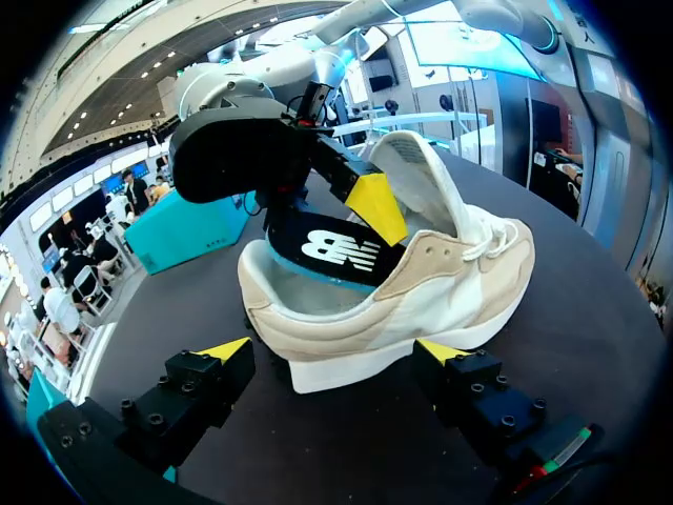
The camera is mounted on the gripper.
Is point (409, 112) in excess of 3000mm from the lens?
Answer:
Yes.
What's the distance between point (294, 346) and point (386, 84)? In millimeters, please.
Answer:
About 6528mm apart.
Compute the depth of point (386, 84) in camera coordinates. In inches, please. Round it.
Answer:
Point (386, 84) sits about 176in away.
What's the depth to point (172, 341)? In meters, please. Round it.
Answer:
0.24m from the camera.
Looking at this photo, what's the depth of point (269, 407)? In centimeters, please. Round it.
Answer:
16cm from the camera.
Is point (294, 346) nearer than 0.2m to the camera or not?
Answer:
Yes.
